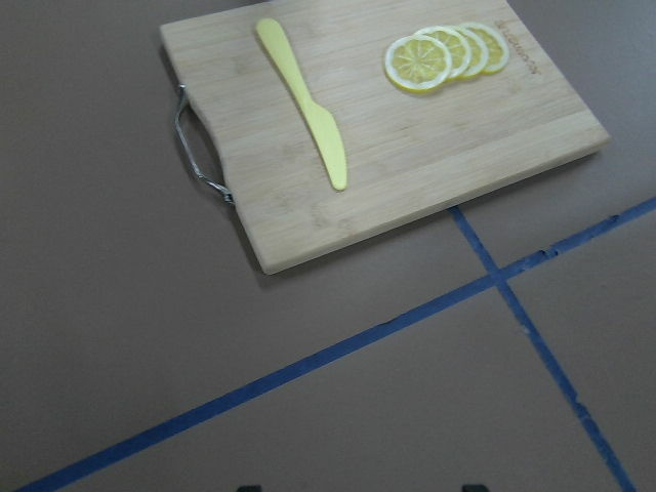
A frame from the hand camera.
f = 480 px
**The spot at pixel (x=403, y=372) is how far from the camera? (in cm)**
Approx. 33.0 cm.

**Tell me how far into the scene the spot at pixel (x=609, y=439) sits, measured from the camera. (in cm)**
Approx. 33.1 cm.

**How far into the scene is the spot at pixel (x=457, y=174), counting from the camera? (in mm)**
Approx. 381 mm.

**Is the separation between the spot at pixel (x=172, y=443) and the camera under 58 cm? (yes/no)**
Yes.

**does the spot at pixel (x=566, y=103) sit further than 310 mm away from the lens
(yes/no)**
Yes.

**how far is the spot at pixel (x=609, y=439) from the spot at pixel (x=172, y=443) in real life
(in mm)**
Approx. 295 mm.

